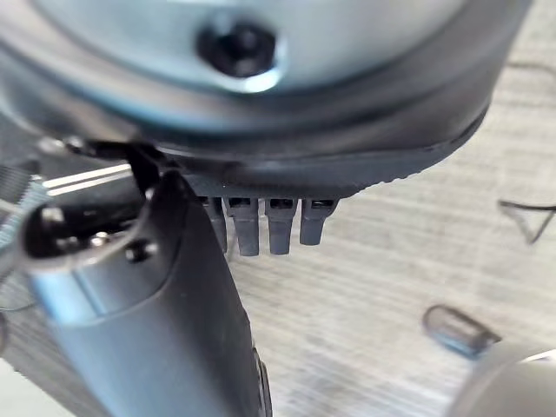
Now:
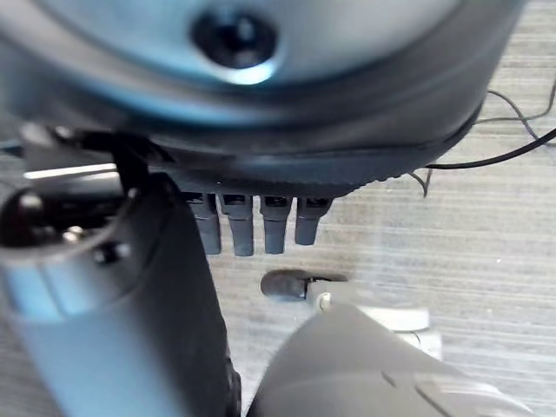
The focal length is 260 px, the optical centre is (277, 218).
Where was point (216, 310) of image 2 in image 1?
on the gripper
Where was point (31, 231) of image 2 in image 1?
on the gripper
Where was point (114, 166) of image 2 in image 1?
moved
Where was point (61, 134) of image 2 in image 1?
moved
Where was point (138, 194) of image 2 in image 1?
on the gripper
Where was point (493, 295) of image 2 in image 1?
out of view
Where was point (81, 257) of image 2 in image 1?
moved
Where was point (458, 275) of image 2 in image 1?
out of view
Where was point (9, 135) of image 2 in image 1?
moved
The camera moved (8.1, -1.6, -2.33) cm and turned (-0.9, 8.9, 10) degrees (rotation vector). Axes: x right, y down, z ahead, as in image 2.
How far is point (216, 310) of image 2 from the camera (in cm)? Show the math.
In image 1: it moves with the camera, so can't triangulate
Depth by eye ≈ 6.5 cm
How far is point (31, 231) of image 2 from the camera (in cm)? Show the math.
In image 1: it moves with the camera, so can't triangulate
Depth by eye ≈ 4.2 cm
